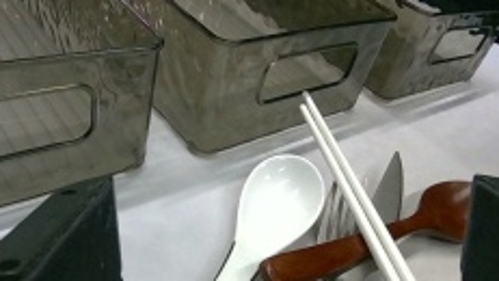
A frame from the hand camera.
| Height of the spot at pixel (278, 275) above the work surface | 0.026 meters |
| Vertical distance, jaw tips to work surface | 0.104 meters |
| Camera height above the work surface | 0.180 meters |
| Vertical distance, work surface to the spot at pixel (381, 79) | 0.019 meters |
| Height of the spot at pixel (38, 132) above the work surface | 0.000 meters |
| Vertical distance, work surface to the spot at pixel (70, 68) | 0.071 meters |
